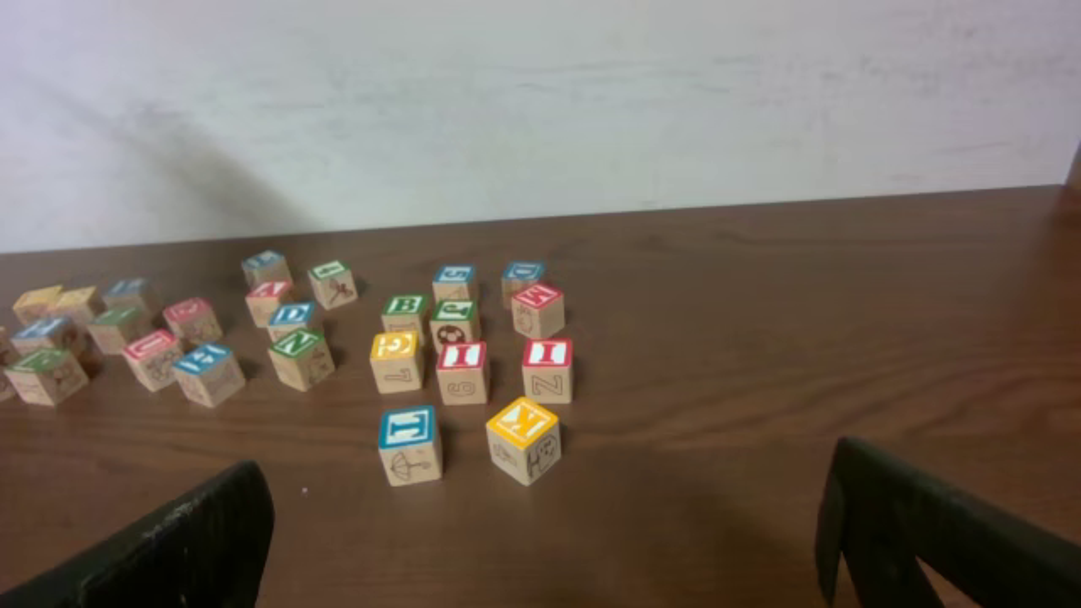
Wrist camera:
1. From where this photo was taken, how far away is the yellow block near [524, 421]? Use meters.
I'd say 0.304 meters.
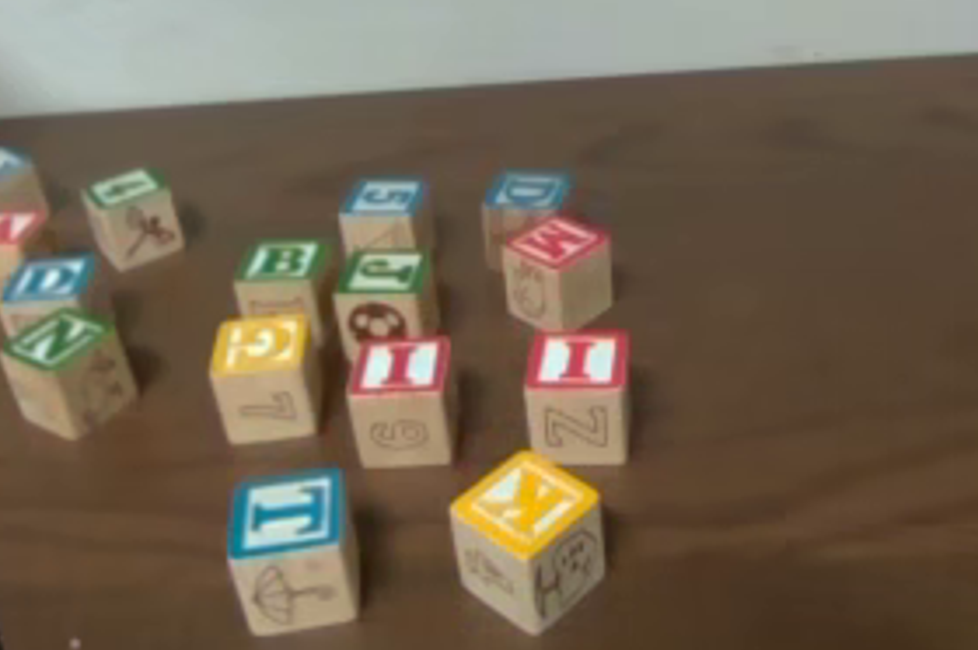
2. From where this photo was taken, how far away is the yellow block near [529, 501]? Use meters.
I'd say 0.304 meters.
